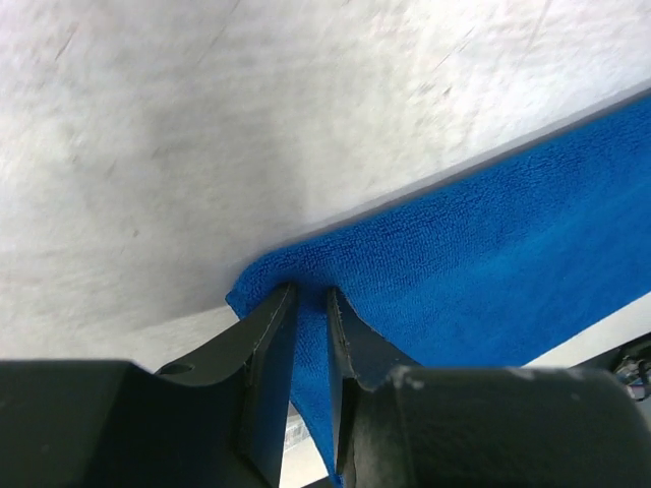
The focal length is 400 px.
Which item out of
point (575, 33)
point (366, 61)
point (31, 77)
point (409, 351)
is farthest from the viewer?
point (409, 351)

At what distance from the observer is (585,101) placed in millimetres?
155

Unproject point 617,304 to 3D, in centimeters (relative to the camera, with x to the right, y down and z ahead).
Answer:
(20.6, 3.9, 27.7)

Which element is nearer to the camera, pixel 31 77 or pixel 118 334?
pixel 31 77

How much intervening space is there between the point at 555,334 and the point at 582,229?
98mm

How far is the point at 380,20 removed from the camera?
107 millimetres

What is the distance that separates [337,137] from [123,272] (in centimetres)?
7.8

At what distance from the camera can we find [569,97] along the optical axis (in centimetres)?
15.1

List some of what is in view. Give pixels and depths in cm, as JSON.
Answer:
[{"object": "towel", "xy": [488, 264], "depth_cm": 18.6}]

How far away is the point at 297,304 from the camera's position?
0.148 metres

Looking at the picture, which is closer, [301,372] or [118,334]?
[118,334]

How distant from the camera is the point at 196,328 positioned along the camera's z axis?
14.9 cm

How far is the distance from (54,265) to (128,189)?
0.032 meters

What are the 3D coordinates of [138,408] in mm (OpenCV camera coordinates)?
(-17, 15, 37)

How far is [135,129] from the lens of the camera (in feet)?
0.327

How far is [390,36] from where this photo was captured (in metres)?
0.110

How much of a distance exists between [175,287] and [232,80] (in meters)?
0.070

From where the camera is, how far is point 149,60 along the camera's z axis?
0.092m
